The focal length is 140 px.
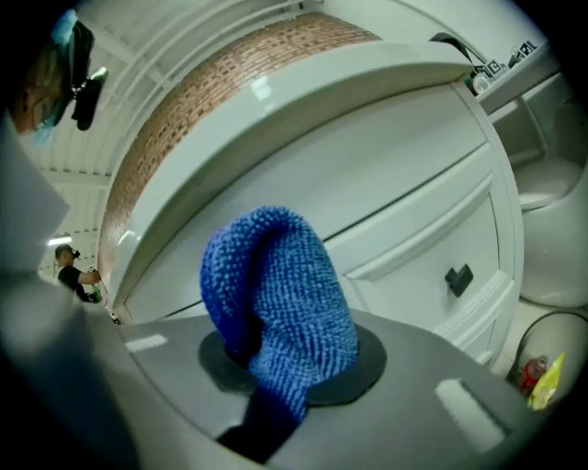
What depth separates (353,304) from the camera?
11.4 centimetres

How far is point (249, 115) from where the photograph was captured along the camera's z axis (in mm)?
74

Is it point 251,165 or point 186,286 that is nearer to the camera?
point 251,165

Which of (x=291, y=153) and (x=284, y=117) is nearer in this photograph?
(x=284, y=117)

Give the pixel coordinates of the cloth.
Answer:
(281, 295)

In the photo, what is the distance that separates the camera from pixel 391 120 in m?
0.092

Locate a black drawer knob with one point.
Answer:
(457,276)

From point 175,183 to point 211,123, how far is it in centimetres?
5.6

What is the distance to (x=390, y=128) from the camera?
9.4cm

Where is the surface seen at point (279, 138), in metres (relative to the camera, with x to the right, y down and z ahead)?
(-0.013, -0.078, 0.101)

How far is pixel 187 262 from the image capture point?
0.145 meters

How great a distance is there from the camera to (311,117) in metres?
0.093

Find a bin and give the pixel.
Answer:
(541, 367)

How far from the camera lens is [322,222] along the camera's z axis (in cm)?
11.3

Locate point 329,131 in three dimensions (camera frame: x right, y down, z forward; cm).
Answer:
(2.9, -8.8, 10.5)

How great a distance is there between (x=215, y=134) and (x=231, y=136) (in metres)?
0.015

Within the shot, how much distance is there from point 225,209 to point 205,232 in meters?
0.038

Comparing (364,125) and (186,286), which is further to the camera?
(186,286)

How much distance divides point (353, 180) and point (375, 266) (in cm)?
7.4

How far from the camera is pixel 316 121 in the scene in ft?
0.324
